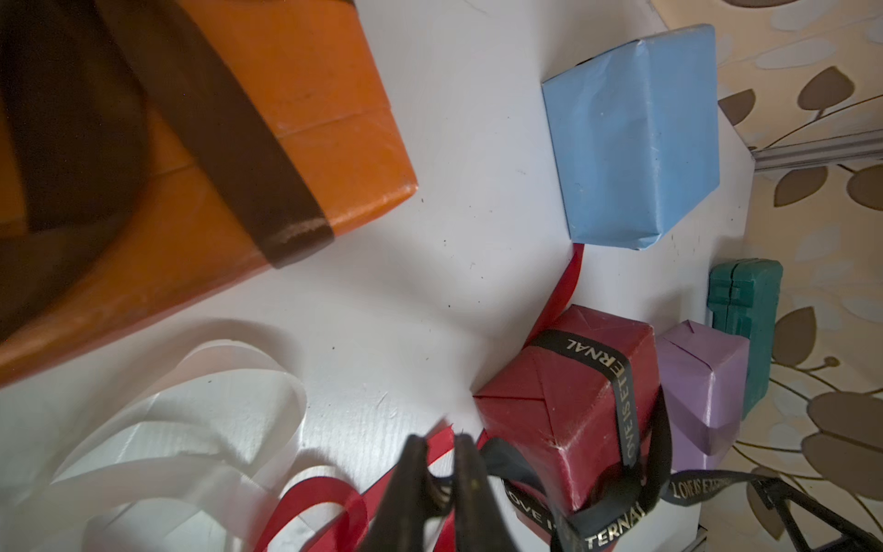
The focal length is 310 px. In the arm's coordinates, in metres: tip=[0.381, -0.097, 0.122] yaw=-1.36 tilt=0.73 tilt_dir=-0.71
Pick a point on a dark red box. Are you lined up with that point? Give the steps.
Dark red box: at (544, 403)
Going straight down, the gripper lands at: (336, 359)
Gap right in the picture: about 0.126 m
Gap up in the picture: about -0.039 m
Picture right, in the arm's axes = (cos(yaw), sin(yaw)) = (cos(-1.36), sin(-1.36)) = (0.209, -0.978)
Picture up, in the arm's axes = (-sin(yaw), cos(yaw)) = (0.978, 0.209)
Move = gap right * picture right + gap up * picture up = 0.126 * (0.209, -0.978) + (-0.039) * (0.978, 0.209) = (-0.012, -0.131) m
Target = tip + move = (0.381, -0.097) + (-0.012, -0.131) = (0.369, -0.228) m
Length of the move = sqrt((-0.012)^2 + (-0.131)^2) = 0.132 m
Lined up (within 0.02 m)? 0.132 >= 0.02, so no
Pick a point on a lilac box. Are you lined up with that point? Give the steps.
Lilac box: at (703, 357)
Going straight down, the gripper lands at: (336, 359)
Gap right in the picture: about 0.388 m
Gap up in the picture: about -0.051 m
Picture right, in the arm's axes = (cos(yaw), sin(yaw)) = (cos(-1.36), sin(-1.36)) = (0.209, -0.978)
Picture up, in the arm's axes = (-sin(yaw), cos(yaw)) = (0.978, 0.209)
Move = gap right * picture right + gap up * picture up = 0.388 * (0.209, -0.978) + (-0.051) * (0.978, 0.209) = (0.031, -0.390) m
Target = tip + move = (0.381, -0.097) + (0.031, -0.390) = (0.412, -0.487) m
Length of the move = sqrt(0.031^2 + (-0.390)^2) = 0.391 m
Lined up (within 0.02 m)? 0.391 >= 0.02, so no
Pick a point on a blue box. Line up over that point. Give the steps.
Blue box: at (633, 104)
Going straight down, the gripper lands at: (336, 359)
Gap right in the picture: about 0.180 m
Gap up in the picture: about 0.153 m
Picture right, in the arm's axes = (cos(yaw), sin(yaw)) = (cos(-1.36), sin(-1.36)) = (0.209, -0.978)
Picture up, in the arm's axes = (-sin(yaw), cos(yaw)) = (0.978, 0.209)
Move = gap right * picture right + gap up * picture up = 0.180 * (0.209, -0.978) + 0.153 * (0.978, 0.209) = (0.187, -0.144) m
Target = tip + move = (0.381, -0.097) + (0.187, -0.144) = (0.568, -0.241) m
Length of the move = sqrt(0.187^2 + (-0.144)^2) = 0.236 m
Lined up already (within 0.02 m)? 0.236 >= 0.02, so no
